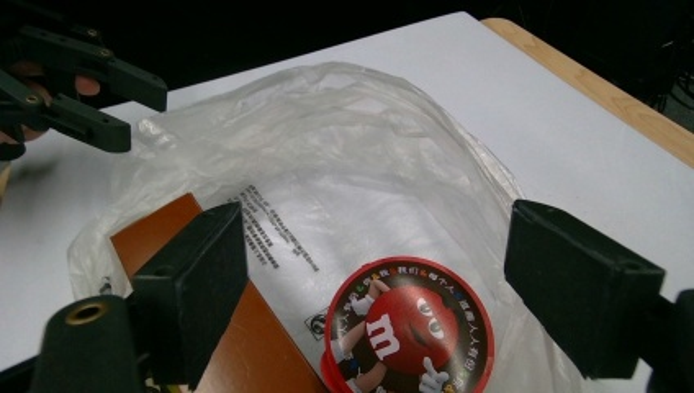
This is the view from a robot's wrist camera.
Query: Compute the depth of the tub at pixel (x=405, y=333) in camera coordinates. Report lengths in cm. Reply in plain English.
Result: Approximately 13.1 cm.
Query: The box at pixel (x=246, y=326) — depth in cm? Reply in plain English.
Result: The depth is 15.7 cm.
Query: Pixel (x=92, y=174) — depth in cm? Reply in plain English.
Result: Depth: 30.2 cm.
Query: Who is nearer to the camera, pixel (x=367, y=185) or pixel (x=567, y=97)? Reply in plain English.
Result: Pixel (x=367, y=185) is nearer the lens.
